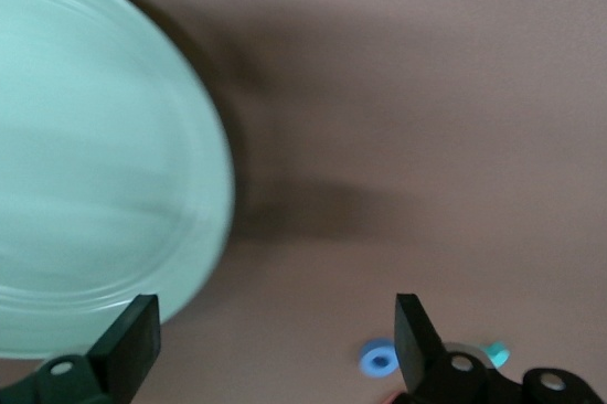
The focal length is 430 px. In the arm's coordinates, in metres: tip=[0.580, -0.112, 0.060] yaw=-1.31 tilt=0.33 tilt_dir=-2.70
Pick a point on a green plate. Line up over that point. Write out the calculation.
Green plate: pixel (92, 169)
Going straight down, the gripper lands at: (276, 212)
Gap right in the image: about -0.087 m
Gap up in the image: about 0.032 m
Image right, in the arm's axes = (cos(yaw), sin(yaw)) = (cos(-1.31), sin(-1.31)) = (0.258, -0.966)
Image up, in the arm's axes = (-sin(yaw), cos(yaw)) = (0.966, 0.258)
Move = gap right * image right + gap up * image up = -0.087 * (0.258, -0.966) + 0.032 * (0.966, 0.258) = (0.008, 0.092) m
Target = tip + move = (0.580, -0.112) + (0.008, 0.092) = (0.588, -0.020) m
Distance to move = sqrt(0.008^2 + 0.092^2) = 0.092 m
Lined up already (within 0.02 m)? 0.092 >= 0.02, so no
